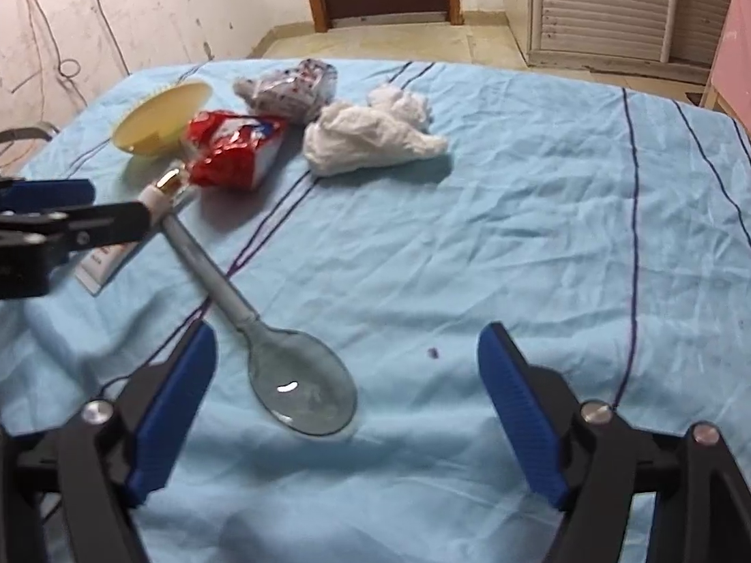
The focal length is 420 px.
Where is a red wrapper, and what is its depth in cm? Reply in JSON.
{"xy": [234, 154], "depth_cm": 20.6}
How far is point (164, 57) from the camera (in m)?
1.490
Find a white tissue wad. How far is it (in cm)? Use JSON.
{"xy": [367, 130], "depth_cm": 21.0}
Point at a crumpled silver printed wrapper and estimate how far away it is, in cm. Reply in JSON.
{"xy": [288, 89], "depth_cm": 23.7}
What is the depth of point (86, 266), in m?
0.197
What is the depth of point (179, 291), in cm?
18.1
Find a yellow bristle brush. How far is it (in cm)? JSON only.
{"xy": [162, 116], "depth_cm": 25.1}
